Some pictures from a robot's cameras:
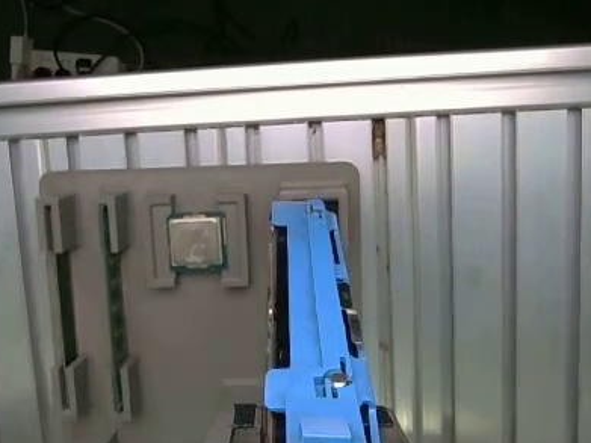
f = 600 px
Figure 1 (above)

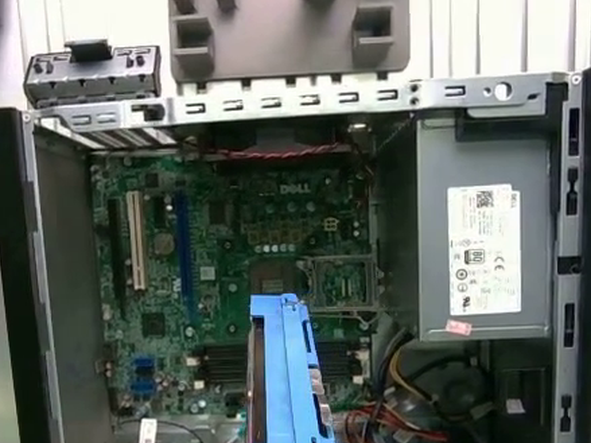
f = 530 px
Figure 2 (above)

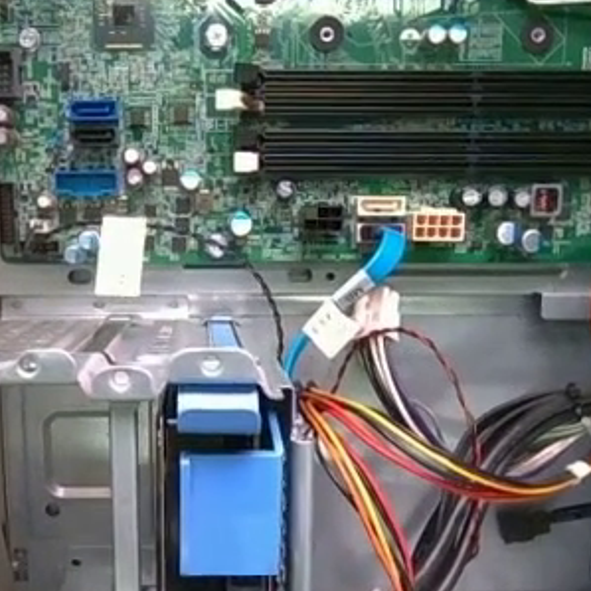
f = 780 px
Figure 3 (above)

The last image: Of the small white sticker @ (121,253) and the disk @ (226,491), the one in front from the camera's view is the disk.
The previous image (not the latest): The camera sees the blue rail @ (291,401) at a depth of seventeen centimetres.
